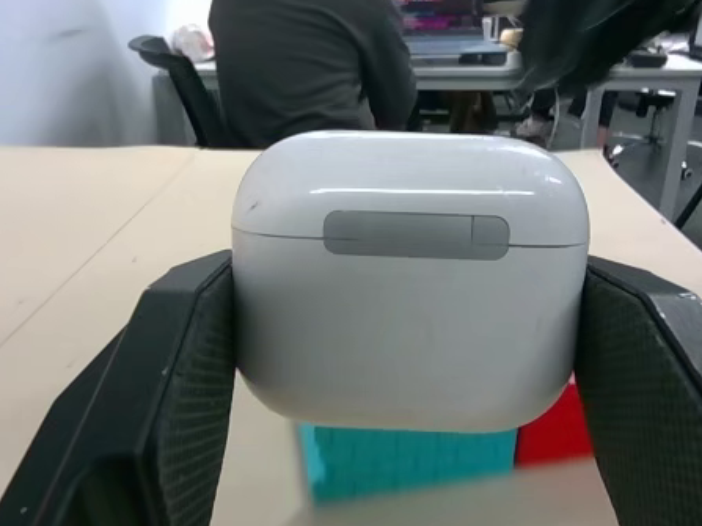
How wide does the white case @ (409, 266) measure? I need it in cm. 5.0 cm
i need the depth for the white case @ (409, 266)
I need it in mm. 86 mm
